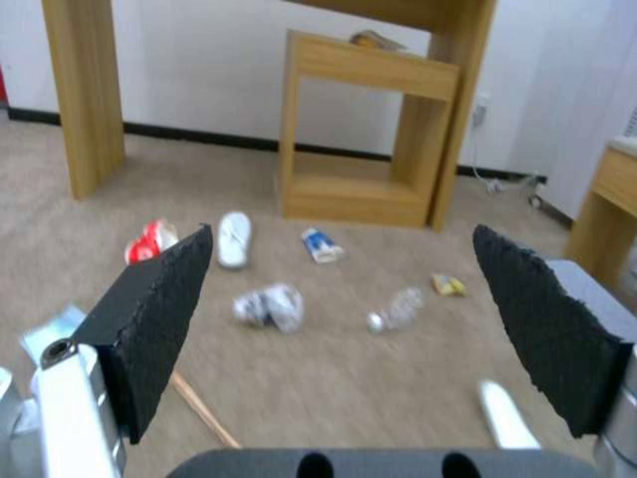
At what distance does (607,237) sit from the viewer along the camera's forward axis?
44.74 inches

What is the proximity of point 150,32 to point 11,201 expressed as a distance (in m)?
0.81

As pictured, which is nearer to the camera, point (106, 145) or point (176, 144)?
point (106, 145)

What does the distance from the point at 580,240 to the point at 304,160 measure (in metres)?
1.07

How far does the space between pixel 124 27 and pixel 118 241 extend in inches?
37.29

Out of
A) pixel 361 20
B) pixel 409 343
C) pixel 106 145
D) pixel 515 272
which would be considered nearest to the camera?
pixel 515 272

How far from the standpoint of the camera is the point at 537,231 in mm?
1466

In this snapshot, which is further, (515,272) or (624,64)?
(624,64)

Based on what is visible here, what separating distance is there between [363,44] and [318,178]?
15.84 inches

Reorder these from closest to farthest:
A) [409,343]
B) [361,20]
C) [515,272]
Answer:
[515,272]
[409,343]
[361,20]

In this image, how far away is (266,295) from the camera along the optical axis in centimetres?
74.6

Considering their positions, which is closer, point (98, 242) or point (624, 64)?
point (98, 242)

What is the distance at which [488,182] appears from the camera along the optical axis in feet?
6.25

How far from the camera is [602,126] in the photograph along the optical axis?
138.6 centimetres

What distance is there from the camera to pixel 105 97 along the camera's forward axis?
117.4 cm

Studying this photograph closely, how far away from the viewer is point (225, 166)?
1.46m

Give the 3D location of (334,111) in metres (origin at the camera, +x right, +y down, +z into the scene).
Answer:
(0.085, -0.505, 1.712)

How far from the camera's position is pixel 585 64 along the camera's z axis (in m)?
1.83

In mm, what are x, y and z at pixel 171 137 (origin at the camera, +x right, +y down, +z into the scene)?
(-749, -382, 1625)

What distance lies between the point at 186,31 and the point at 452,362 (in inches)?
59.78

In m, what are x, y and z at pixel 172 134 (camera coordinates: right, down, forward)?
(-0.740, -0.394, 1.619)

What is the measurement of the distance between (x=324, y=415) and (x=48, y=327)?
538 millimetres

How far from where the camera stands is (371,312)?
2.823 feet
